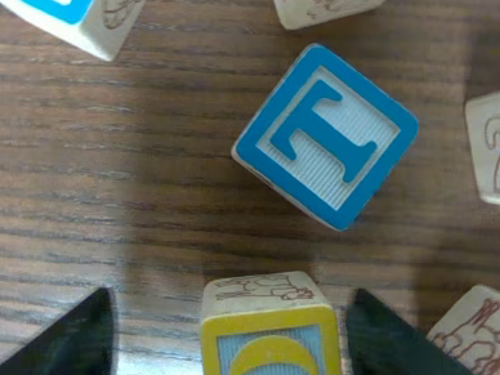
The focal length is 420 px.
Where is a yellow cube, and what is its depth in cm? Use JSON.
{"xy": [268, 317], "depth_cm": 9.0}
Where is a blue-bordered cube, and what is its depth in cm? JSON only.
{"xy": [325, 139], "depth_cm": 8.9}
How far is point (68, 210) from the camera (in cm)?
12.0
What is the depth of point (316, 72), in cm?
9.0
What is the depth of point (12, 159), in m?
0.120
